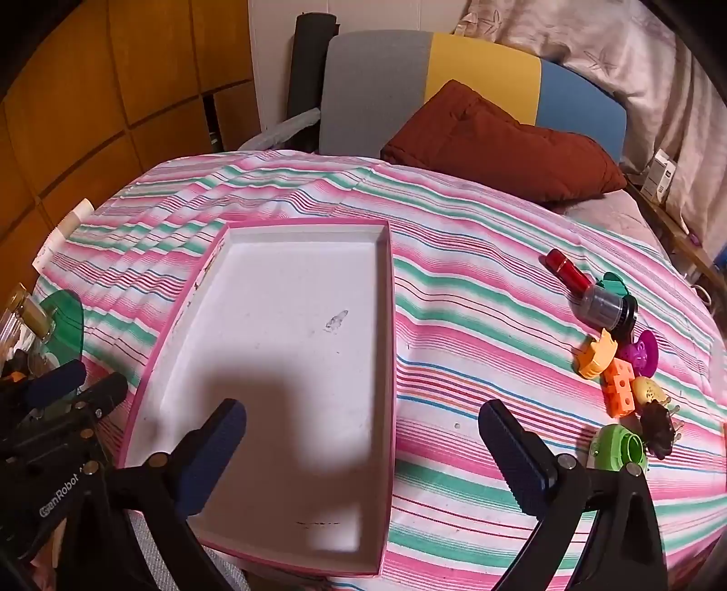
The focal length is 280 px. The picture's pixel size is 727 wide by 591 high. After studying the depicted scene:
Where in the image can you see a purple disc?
[644,353]

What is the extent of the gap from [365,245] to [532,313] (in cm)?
19.0

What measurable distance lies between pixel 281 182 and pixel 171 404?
0.36 m

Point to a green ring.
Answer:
[620, 448]

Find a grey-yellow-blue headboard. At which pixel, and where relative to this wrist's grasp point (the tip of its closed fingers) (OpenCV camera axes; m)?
(377,87), offset (0.053, -0.811, 0.573)

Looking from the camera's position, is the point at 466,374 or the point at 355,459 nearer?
the point at 355,459

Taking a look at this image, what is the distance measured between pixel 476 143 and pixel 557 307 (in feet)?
1.22

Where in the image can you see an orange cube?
[619,389]

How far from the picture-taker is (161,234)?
0.33m

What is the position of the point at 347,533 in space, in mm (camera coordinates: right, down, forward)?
(-9, 132, 134)

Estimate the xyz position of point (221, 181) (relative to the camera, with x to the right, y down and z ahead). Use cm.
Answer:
(-25.4, -24.6, 41.7)

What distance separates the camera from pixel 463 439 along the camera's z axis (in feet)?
0.57

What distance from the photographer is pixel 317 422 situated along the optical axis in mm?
180

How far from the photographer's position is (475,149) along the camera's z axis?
1.438 feet

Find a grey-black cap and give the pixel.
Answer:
(607,309)

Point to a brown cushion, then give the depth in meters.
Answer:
(500, 146), 0.417 meters

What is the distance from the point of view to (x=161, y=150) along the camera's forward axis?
683 millimetres

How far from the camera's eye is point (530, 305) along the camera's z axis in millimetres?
252

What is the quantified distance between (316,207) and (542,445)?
34.7cm

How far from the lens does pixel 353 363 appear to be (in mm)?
208

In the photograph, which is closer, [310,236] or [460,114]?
[310,236]

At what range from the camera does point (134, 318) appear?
23.8 cm

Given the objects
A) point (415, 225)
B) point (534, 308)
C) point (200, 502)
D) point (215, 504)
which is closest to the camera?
point (200, 502)
